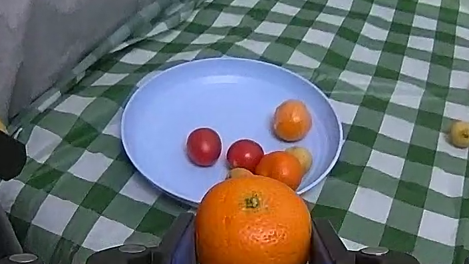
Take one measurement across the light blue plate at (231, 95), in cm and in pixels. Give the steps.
Actual size: about 19.6 cm
Opposite edges: (122, 140), (337, 116)
Size in the image = sqrt((337 - 122)^2 + (140 - 116)^2) = 216 px
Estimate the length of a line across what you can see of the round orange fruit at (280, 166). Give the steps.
Actual size: about 3.7 cm
Opposite edges: (260, 158), (303, 176)
Size in the image = sqrt((303 - 260)^2 + (176 - 158)^2) = 47 px
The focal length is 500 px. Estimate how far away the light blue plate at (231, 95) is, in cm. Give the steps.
Distance = focal length * actual size / size in the image = 500 * 19.6 / 216 = 45.4 cm
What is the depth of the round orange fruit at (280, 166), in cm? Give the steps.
Distance = focal length * actual size / size in the image = 500 * 3.7 / 47 = 39.4 cm
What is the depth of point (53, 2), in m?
0.448
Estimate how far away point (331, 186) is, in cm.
41.7
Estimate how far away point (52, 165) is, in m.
0.419
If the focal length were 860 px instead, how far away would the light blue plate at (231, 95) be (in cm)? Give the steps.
Distance = focal length * actual size / size in the image = 860 * 19.6 / 216 = 78.0 cm
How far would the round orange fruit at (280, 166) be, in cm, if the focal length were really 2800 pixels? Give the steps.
Distance = focal length * actual size / size in the image = 2800 * 3.7 / 47 = 220.4 cm
